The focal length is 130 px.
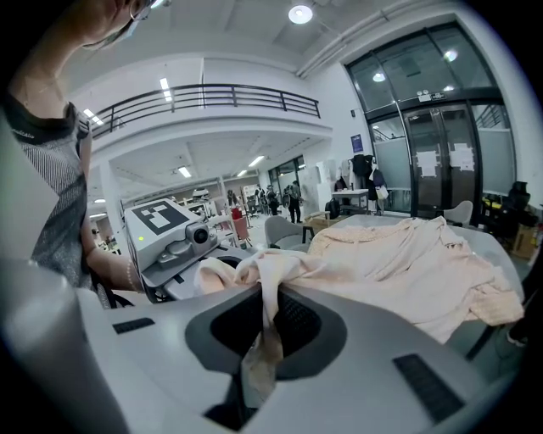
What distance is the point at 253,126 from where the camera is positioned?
228.3 centimetres

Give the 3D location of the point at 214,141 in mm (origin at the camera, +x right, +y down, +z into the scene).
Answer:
(-1366, -1942, 2682)

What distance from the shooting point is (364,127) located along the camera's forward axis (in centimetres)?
230.8

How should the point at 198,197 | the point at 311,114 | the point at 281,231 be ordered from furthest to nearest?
the point at 311,114
the point at 198,197
the point at 281,231

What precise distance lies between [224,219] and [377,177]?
3406mm

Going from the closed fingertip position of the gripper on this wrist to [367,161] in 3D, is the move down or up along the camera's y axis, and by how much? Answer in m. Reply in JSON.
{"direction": "up", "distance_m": 1.396}

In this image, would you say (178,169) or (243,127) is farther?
(178,169)

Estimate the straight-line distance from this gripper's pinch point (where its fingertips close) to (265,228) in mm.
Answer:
1176

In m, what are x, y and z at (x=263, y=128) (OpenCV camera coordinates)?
(-0.149, -1.966, 2.378)

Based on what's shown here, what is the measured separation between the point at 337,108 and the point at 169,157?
467.6 centimetres

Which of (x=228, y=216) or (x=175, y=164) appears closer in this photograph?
(x=228, y=216)

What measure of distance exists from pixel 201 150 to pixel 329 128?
368.5 cm

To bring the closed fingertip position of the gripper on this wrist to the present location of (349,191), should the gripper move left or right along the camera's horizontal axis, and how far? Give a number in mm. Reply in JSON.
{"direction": "right", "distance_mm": 1728}

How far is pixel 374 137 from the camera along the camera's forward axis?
7.933ft

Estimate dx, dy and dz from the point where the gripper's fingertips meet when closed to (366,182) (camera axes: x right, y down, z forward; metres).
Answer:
(2.242, -0.939, 2.394)

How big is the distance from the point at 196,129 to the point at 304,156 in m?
3.705

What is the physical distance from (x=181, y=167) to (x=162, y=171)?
40.39 inches

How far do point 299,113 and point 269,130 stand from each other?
1285 millimetres

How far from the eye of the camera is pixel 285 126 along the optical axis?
2.579 metres

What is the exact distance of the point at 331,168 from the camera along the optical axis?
340.3 centimetres

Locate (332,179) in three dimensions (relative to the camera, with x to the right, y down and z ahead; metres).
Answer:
(1.825, -1.232, 3.486)

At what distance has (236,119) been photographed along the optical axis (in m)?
2.111

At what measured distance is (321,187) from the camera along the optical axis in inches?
144.16

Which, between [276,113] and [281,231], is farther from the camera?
[276,113]

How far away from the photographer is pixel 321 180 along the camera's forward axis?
3.716m

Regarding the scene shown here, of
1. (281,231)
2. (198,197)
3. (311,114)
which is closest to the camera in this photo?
(281,231)

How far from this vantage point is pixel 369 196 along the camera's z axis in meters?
2.525
